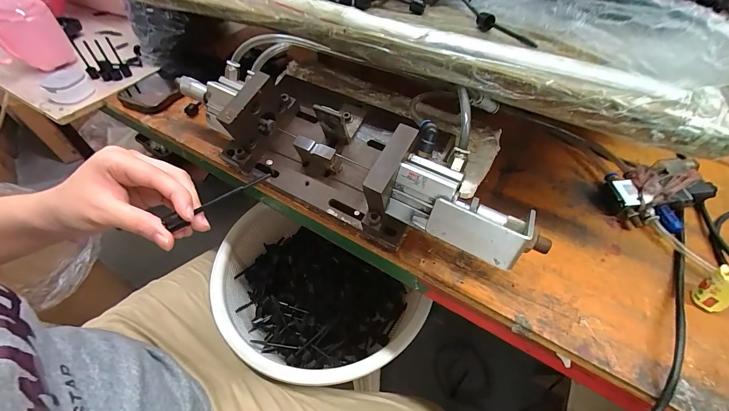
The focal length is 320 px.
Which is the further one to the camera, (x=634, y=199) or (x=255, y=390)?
(x=255, y=390)

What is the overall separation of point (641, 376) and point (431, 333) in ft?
2.58

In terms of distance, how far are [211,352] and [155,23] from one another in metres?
0.54

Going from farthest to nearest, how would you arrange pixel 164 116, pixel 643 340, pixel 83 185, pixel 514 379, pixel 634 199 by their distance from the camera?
pixel 514 379, pixel 164 116, pixel 634 199, pixel 643 340, pixel 83 185

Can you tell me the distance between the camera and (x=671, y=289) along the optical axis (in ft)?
1.02

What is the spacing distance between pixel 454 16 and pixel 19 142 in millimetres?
2017

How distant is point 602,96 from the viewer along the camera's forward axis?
25.8 centimetres

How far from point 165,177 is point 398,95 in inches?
12.13

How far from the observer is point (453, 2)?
0.37 m

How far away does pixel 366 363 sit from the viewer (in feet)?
1.39

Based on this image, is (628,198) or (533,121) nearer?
(628,198)

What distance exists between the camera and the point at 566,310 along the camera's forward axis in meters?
0.29

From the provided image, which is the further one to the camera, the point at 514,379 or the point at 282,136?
the point at 514,379

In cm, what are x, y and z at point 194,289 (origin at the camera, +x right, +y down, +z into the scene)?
(-25.9, 12.8, 47.9)

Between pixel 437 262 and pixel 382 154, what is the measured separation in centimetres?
12.9

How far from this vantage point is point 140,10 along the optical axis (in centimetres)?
52.4

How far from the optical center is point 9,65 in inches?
20.74

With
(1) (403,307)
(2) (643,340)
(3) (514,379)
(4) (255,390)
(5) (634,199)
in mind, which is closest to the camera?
(2) (643,340)

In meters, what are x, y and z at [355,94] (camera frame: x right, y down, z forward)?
(-0.012, -0.146, 0.414)

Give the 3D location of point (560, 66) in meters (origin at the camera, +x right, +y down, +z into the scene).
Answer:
(0.169, -0.120, 0.272)

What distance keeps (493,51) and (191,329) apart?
1.600ft

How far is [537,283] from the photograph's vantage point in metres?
0.31

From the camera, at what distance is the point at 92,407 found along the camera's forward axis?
22.4 cm
